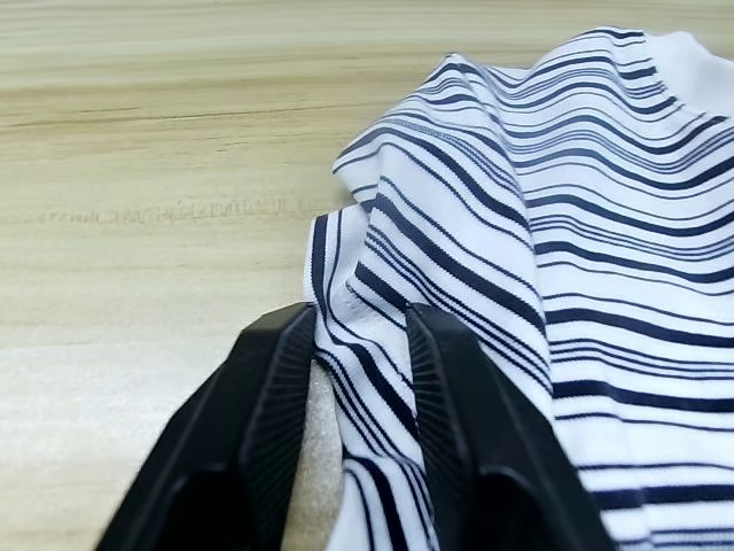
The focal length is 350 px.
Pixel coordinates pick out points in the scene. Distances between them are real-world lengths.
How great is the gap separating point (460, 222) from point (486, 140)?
1.42 inches

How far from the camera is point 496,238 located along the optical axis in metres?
0.100

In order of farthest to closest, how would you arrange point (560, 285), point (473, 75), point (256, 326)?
1. point (473, 75)
2. point (560, 285)
3. point (256, 326)

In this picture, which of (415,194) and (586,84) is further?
(586,84)

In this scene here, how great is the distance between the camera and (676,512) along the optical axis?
7.8 cm

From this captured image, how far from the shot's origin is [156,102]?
0.152 meters

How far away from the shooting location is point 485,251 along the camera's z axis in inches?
3.90

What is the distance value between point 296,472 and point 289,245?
69 mm

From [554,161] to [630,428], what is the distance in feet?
0.287

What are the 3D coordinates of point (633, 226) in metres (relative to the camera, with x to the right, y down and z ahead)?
(0.085, -0.021, 0.111)

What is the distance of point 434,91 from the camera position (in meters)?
0.130

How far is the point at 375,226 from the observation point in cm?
10.0

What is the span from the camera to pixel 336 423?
0.297ft

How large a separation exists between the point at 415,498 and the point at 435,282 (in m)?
0.053

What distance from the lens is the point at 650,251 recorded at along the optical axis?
107mm

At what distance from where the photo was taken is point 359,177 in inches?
4.42

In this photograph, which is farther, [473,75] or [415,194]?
[473,75]

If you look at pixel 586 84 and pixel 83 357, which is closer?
pixel 83 357

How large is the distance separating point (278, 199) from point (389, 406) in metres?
0.083

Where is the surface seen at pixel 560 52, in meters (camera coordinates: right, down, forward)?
(0.083, -0.105, 0.150)

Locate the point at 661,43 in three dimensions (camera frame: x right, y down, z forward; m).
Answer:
(0.129, -0.110, 0.149)

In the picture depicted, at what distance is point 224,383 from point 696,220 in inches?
5.80

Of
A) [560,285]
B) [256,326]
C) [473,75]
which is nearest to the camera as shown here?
[256,326]
